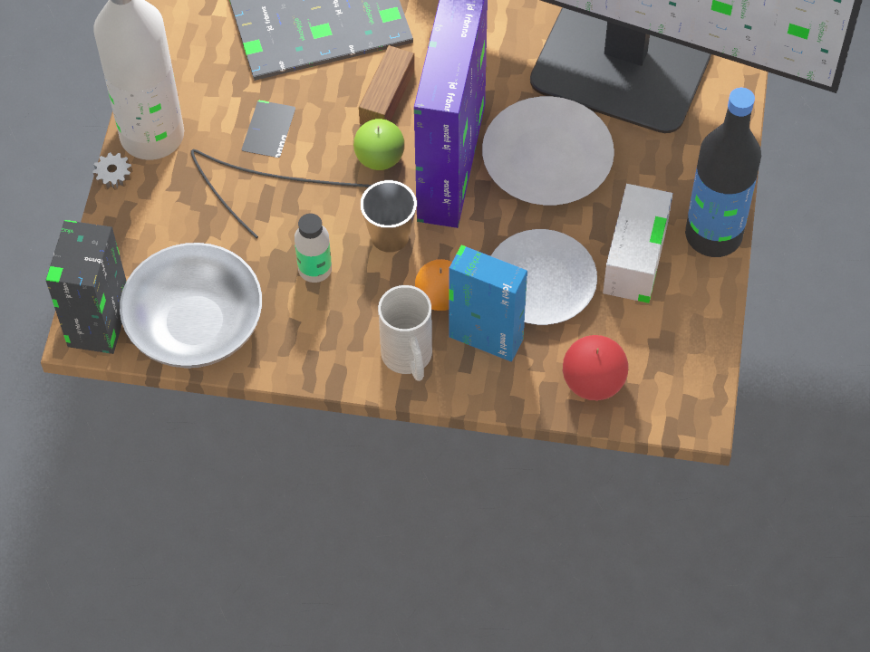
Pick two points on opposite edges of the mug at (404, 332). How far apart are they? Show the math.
Real size ~ 6.3 cm
Opposite edges: (379, 334), (430, 332)
Size in pixels = sqrt((430 - 379)**2 + (334 - 332)**2) = 51 px
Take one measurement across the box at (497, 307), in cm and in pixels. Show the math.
Real size ~ 10.0 cm
Opposite edges: (448, 289), (524, 317)
Size in pixels = sqrt((524 - 448)**2 + (317 - 289)**2) = 81 px
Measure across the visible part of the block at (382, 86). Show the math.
Real size ~ 4.5 cm
Opposite edges: (371, 81), (402, 95)
Size in pixels = sqrt((402 - 371)**2 + (95 - 81)**2) = 34 px
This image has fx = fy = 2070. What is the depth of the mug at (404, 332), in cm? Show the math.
Depth = focal length * real size / size in pixels = 2070 * 6.3 / 51 = 255.7 cm
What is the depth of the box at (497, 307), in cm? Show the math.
Depth = focal length * real size / size in pixels = 2070 * 10.0 / 81 = 255.6 cm
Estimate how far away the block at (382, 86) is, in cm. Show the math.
Depth = focal length * real size / size in pixels = 2070 * 4.5 / 34 = 274.0 cm
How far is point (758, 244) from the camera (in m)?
3.74
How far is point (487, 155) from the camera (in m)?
2.76
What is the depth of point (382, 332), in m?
2.56
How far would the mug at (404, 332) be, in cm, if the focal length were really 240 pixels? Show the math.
Depth = focal length * real size / size in pixels = 240 * 6.3 / 51 = 29.6 cm
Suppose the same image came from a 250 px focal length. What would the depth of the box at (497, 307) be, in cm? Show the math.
Depth = focal length * real size / size in pixels = 250 * 10.0 / 81 = 30.9 cm
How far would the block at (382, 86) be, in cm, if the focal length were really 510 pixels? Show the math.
Depth = focal length * real size / size in pixels = 510 * 4.5 / 34 = 67.5 cm
